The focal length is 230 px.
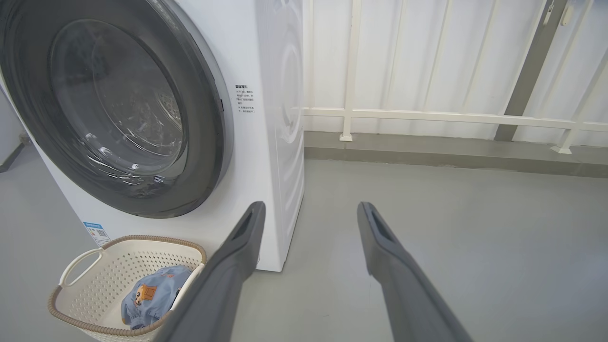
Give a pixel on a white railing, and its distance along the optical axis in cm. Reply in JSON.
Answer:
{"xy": [427, 116], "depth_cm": 117.5}

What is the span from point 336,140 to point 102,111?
1027 millimetres

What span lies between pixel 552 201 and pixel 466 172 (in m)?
0.330

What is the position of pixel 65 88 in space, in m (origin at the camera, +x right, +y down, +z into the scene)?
(-0.486, -0.168, 0.458)

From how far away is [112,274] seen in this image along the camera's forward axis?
57.3cm

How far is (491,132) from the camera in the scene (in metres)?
1.298

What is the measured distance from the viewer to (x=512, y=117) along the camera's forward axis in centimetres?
113.9

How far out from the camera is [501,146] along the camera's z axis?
1.244m

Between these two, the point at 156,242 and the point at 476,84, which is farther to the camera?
the point at 476,84

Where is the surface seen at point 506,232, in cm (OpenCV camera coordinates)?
(67.9, 20.7, 76.3)

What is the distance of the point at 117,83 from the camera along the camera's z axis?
463mm

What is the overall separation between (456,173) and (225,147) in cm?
113.4

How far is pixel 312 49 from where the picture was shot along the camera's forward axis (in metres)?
1.151

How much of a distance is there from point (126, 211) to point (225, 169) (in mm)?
288

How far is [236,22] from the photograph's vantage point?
34.4cm

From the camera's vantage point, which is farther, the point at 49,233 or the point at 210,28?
the point at 49,233

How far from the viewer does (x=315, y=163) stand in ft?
4.048

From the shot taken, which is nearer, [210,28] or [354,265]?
[210,28]
